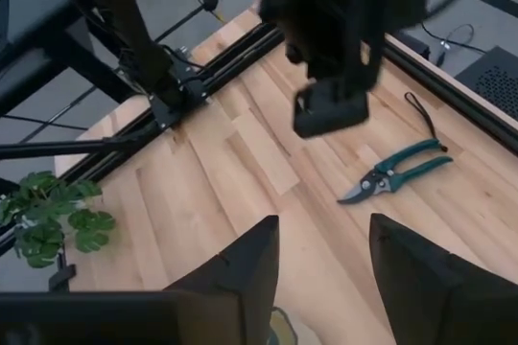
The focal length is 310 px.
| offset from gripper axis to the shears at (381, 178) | right: 11.0 centimetres, down: 10.8 centimetres |
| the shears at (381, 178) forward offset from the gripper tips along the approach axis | 32.5 centimetres |
